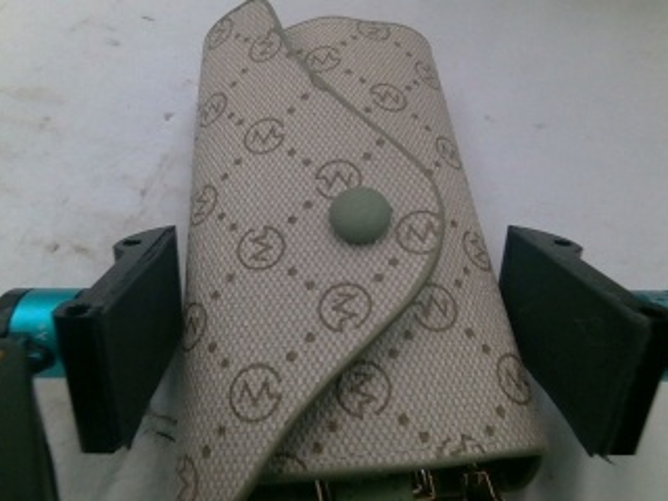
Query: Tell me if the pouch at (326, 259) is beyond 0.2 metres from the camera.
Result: no
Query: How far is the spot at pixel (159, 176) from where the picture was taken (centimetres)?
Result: 11.8 centimetres
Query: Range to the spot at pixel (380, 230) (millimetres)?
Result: 72 millimetres
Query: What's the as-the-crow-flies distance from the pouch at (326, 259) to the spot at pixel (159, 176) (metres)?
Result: 0.067 metres
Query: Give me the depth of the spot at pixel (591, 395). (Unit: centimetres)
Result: 6.9 centimetres
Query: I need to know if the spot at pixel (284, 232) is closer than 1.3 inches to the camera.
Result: no
